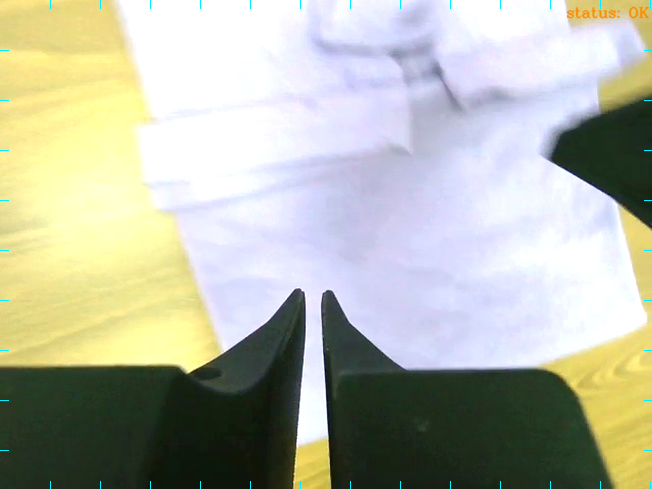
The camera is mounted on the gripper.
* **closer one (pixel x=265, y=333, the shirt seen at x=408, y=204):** pixel x=265, y=333
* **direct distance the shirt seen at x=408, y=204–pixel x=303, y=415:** 14.5 centimetres
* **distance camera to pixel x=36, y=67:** 18.0 centimetres
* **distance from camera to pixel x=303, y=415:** 10.9 centimetres
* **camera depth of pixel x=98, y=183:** 19.4 centimetres
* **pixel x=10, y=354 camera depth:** 20.0 centimetres
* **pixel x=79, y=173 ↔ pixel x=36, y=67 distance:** 4.9 centimetres
